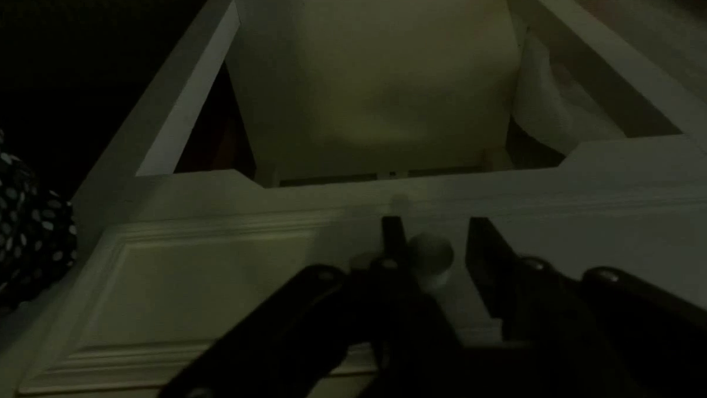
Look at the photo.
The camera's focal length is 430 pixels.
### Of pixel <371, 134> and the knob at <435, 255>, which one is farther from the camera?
pixel <371, 134>

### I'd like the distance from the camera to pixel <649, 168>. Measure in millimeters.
213 mm

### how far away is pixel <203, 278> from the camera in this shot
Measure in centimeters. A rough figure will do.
18 cm

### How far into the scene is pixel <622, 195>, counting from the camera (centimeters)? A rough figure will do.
20 cm

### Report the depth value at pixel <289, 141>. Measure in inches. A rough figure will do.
23 in

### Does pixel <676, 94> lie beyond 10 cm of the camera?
yep

